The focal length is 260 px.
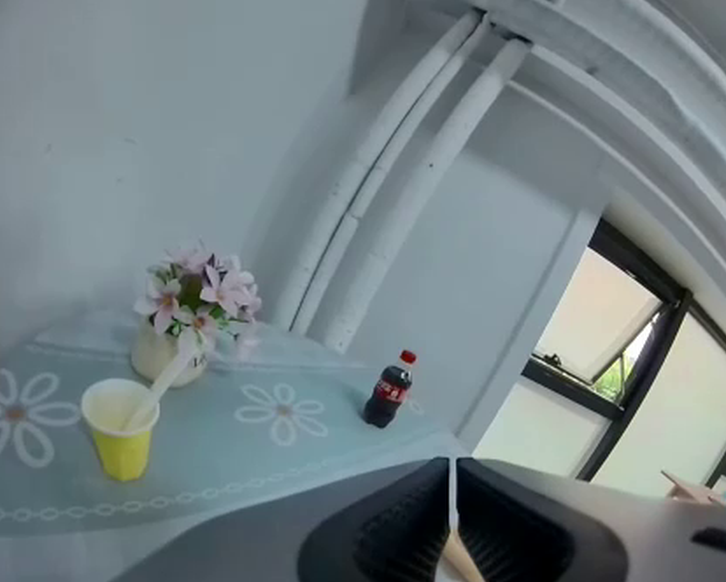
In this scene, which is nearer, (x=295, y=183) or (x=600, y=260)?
(x=295, y=183)

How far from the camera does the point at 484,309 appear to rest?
89.5cm

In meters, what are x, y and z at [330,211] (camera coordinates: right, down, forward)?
(-0.098, -0.232, 0.795)

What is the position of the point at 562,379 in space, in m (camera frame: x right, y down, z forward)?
(1.022, 0.450, 1.067)

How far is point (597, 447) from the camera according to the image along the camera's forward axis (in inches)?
38.72

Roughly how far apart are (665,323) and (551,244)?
1081mm

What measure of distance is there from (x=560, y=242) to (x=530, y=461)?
4.093ft

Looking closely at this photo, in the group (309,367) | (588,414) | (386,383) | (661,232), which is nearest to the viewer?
(386,383)

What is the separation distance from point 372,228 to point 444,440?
23.82 inches

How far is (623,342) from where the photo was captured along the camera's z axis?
1123 mm

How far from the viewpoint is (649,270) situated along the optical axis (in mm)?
920

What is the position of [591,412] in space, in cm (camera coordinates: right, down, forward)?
(126.6, 67.7, 102.2)

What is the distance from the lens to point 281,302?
32.77 inches

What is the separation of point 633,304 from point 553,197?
102.3 centimetres

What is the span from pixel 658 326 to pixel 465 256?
137.8 cm

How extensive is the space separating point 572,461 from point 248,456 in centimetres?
176.0

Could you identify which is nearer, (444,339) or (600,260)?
(444,339)

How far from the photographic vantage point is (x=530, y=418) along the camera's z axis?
44.13 inches

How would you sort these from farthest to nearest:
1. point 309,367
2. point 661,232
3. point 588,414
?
point 588,414, point 661,232, point 309,367

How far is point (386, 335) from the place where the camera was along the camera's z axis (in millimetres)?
946

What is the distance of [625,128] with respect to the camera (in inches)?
27.16

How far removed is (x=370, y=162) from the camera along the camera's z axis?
0.775m

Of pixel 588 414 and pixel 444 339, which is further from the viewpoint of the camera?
pixel 588 414
